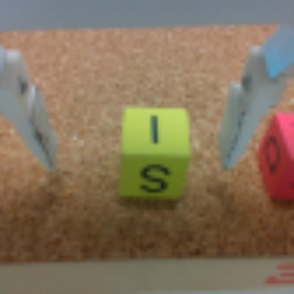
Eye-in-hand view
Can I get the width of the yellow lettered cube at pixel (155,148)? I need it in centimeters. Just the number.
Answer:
3.1
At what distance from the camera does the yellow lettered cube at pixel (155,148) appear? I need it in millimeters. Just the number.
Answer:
173
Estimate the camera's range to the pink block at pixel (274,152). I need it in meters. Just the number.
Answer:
0.200
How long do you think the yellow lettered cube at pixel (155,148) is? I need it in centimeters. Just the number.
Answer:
4.6
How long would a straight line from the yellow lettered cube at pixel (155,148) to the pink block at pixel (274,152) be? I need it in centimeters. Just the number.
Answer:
7.0
